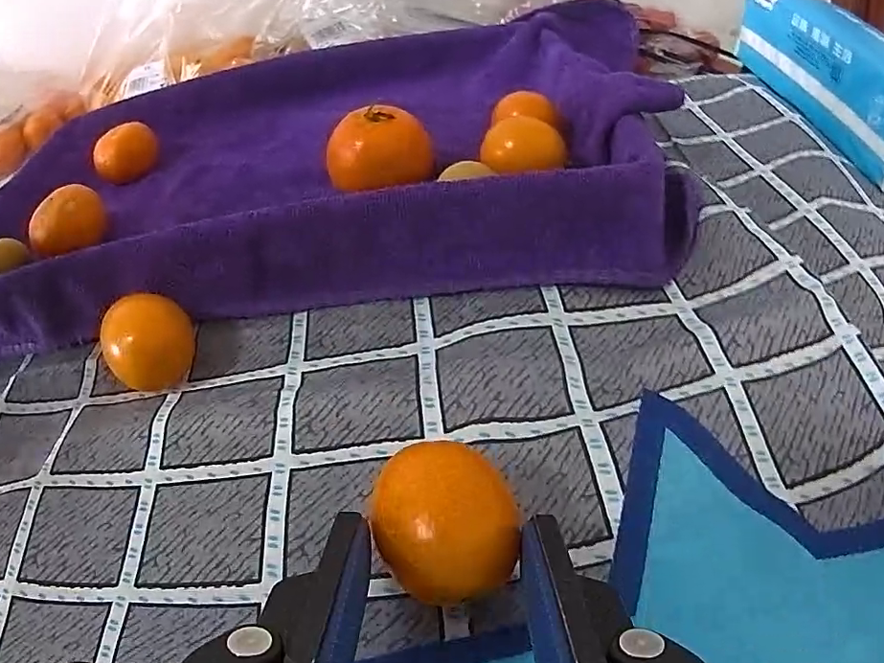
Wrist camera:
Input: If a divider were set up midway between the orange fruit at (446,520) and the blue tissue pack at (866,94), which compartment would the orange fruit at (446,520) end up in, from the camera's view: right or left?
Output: Left
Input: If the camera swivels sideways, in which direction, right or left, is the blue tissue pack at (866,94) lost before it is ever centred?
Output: Left
